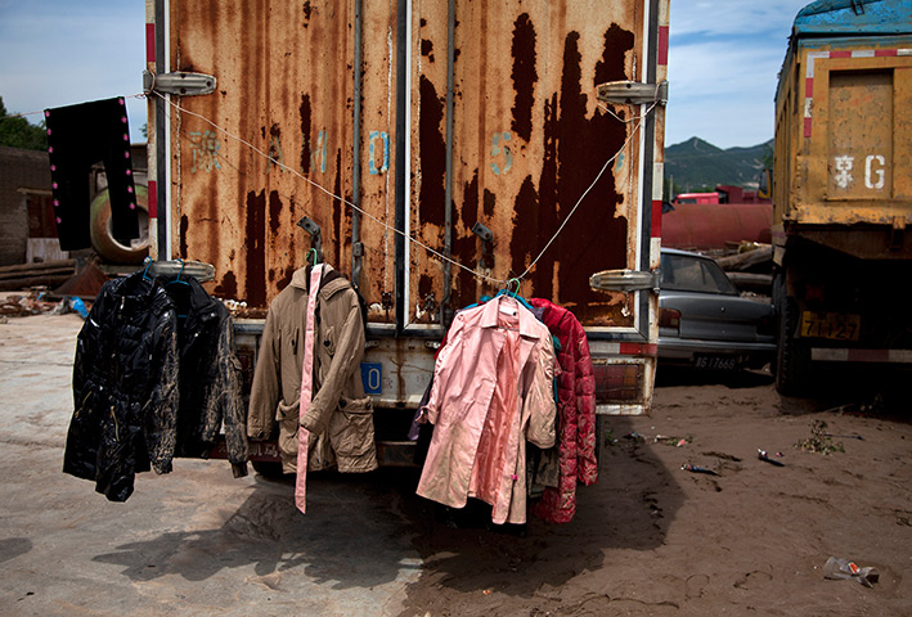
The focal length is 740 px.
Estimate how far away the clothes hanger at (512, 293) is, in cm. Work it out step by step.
Opposite edges: (496, 294), (533, 307)
Physical size ≈ 19.5 cm
Size in the image = √((533 − 496)² + (307 − 294)²) = 39 px
Depth = focal length × physical size ÷ size in the image = 740 × 19.5 ÷ 39 = 370.0 cm
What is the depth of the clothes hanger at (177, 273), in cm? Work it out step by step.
Opposite edges: (178, 258), (178, 284)
Physical size ≈ 13.1 cm
Size in the image = 284 − 258 = 26 px
Depth = focal length × physical size ÷ size in the image = 740 × 13.1 ÷ 26 = 372.8 cm
